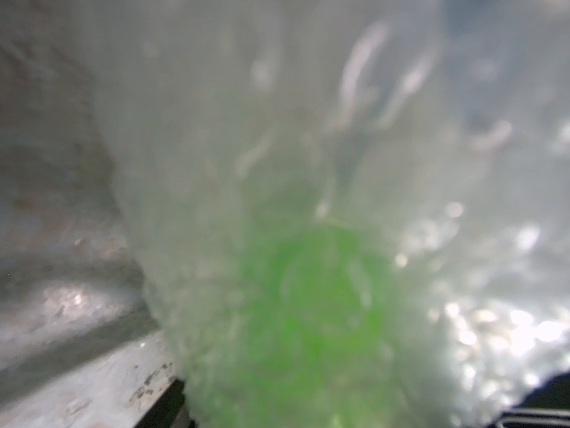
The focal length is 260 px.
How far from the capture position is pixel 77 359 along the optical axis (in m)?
0.080

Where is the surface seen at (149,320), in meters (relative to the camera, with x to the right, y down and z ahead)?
(-0.046, 0.034, 0.090)

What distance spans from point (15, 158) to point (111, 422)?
94 millimetres

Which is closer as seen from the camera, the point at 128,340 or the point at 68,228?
the point at 68,228

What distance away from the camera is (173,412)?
2.78 inches

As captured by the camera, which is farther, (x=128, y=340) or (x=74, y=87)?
(x=128, y=340)

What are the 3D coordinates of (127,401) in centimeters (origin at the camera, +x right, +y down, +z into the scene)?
(-5.9, 6.6, 9.9)

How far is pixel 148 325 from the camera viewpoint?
0.091 m

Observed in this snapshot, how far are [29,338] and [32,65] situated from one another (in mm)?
61

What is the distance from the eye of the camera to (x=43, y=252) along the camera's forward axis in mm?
64

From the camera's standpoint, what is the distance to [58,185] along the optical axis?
60 millimetres

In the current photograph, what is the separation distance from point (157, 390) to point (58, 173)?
0.290 feet

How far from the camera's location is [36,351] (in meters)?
0.071

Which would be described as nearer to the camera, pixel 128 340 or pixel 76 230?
pixel 76 230

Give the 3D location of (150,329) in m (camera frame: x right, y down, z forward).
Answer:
(-0.047, 0.038, 0.092)

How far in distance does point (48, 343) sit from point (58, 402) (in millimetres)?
23

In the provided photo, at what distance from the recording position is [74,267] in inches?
2.73

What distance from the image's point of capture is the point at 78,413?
3.45 inches

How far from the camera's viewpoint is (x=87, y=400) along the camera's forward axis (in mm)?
88

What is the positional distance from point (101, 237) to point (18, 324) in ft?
0.086
